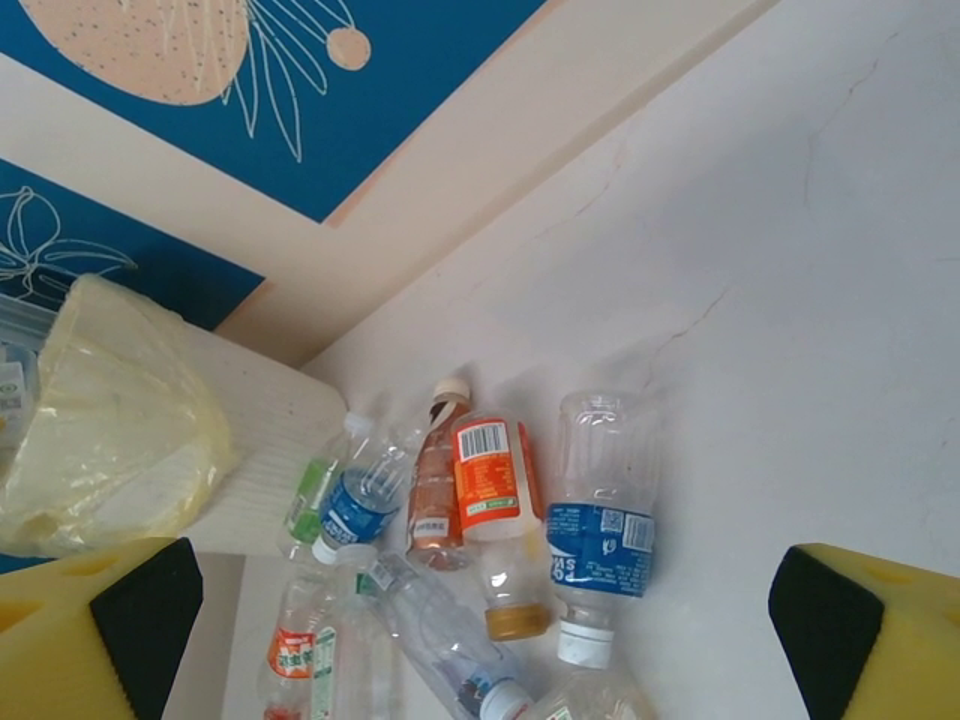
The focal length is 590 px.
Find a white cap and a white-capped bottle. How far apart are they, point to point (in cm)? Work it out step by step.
White cap: at (585, 645), depth ≈ 33.2 cm
White-capped bottle: at (605, 483), depth ≈ 34.8 cm
Difference across the image ≈ 9.0 cm
Depth difference = 34.8 − 33.2 = 1.6 cm
Straight-line distance = √(difference across the image² + depth difference²) = √(9.0² + 1.6²) = 9.1 cm
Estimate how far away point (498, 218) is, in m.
0.617
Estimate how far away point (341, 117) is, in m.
0.522
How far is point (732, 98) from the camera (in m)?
0.440
